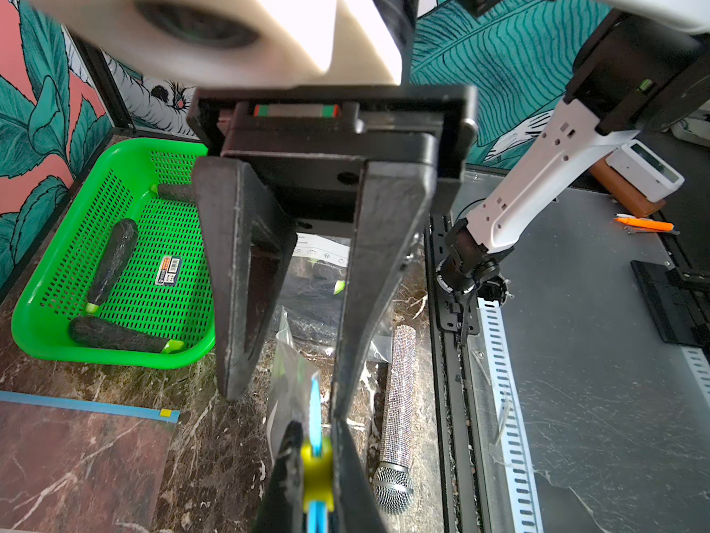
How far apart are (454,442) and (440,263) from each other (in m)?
0.281

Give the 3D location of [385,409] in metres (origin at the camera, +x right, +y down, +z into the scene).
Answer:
(0.041, 0.193, 0.463)

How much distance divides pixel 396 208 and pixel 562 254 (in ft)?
2.421

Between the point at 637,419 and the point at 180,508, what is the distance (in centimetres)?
69.3

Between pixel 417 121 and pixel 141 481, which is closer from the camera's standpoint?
pixel 417 121

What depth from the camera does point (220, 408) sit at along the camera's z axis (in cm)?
43.9

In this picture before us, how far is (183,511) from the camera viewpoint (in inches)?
14.88

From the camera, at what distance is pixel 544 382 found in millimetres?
555

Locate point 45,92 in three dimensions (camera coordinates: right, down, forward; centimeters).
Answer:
(-58.0, -30.5, 51.3)

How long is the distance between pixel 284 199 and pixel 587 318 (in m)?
0.691

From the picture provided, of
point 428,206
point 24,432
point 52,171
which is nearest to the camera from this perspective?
point 428,206

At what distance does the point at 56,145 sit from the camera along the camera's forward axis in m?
0.553

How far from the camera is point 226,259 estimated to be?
4.07 inches

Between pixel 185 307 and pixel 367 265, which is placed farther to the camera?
pixel 185 307

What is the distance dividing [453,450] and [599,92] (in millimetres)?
442

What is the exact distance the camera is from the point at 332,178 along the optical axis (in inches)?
4.06

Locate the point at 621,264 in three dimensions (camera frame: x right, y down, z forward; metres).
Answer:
(0.547, -0.004, 0.716)

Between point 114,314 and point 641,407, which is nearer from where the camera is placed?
point 114,314

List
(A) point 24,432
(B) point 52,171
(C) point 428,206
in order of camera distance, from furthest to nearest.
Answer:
(B) point 52,171 → (A) point 24,432 → (C) point 428,206

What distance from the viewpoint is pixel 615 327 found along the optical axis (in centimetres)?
63.6

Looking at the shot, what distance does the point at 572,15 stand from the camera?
554mm

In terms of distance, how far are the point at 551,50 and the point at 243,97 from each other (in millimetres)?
701

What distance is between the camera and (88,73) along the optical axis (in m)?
0.603
